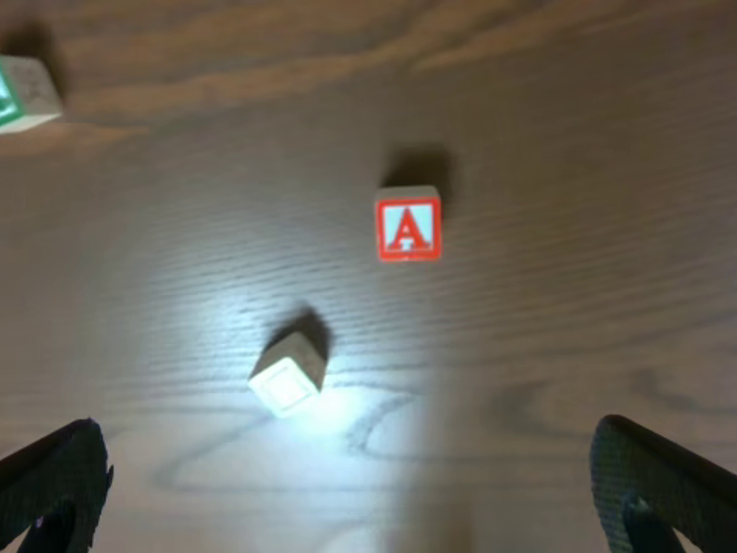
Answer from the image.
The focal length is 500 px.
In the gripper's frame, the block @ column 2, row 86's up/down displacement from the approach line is 2.2 inches up.
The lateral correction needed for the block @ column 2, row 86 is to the left.
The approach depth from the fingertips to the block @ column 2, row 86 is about 6.8 inches.
